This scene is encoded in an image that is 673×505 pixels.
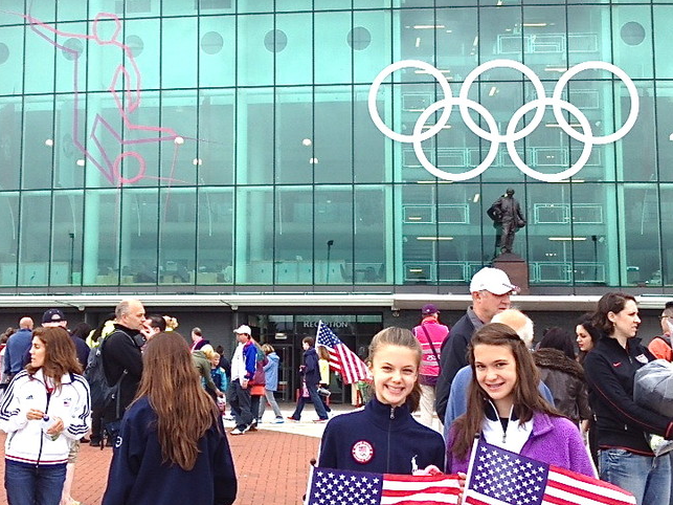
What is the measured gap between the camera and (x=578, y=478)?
11.9 feet

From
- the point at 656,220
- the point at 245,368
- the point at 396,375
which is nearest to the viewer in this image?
the point at 396,375

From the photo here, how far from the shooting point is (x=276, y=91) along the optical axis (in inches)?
1206

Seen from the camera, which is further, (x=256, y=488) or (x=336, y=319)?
(x=336, y=319)

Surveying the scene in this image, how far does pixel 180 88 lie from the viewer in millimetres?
30967

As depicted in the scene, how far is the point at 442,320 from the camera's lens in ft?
98.8

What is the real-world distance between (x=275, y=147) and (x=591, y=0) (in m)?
11.6

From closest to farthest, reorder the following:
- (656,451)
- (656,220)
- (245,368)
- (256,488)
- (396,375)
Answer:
(396,375), (656,451), (256,488), (245,368), (656,220)

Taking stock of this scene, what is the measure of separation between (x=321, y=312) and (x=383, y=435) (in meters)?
27.0

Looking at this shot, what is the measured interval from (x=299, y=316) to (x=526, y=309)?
739 cm

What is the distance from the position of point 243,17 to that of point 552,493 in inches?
1146

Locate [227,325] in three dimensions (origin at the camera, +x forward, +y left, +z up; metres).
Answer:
(30.77, 3.65, -2.44)

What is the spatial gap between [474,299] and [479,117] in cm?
2474

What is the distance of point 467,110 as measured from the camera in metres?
30.0

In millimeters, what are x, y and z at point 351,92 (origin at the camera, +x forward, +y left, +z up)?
(30453, -486, 5317)

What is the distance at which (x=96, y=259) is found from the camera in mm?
30676

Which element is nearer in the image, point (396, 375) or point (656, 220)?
point (396, 375)

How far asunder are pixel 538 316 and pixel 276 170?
974cm

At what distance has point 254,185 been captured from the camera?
30.3 meters

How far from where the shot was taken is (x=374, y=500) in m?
3.62

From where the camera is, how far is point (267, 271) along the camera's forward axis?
3004cm

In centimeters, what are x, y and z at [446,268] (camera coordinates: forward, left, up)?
(2970, -354, -52)

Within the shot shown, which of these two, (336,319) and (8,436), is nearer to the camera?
(8,436)
